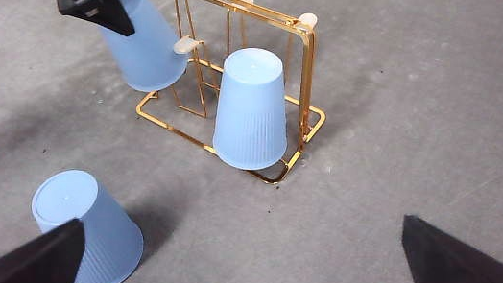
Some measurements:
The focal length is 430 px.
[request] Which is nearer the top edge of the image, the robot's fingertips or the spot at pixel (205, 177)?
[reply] the spot at pixel (205, 177)
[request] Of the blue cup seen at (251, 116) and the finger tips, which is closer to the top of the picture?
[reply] the blue cup seen at (251, 116)
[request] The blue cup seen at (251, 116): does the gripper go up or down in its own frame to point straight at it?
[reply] down
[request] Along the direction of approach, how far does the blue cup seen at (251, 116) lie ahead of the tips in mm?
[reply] ~275mm
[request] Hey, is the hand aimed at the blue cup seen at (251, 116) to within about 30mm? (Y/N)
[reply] N
